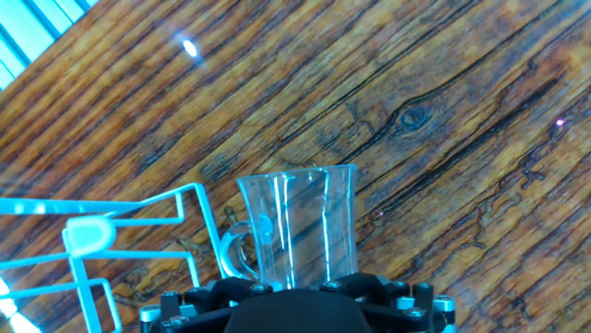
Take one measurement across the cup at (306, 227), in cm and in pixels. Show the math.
True size ≈ 10.3 cm
Opposite edges: (231, 227), (354, 227)
Size in pixels = 354 - 231 = 123 px
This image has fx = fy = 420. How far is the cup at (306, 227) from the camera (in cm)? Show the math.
Depth = focal length * true size / size in pixels = 420 * 10.3 / 123 = 35.2 cm
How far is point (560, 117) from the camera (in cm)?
33.4
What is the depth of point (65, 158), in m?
0.396
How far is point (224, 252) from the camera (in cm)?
35.2
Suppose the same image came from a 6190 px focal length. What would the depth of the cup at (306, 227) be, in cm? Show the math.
Depth = focal length * true size / size in pixels = 6190 * 10.3 / 123 = 518.3 cm
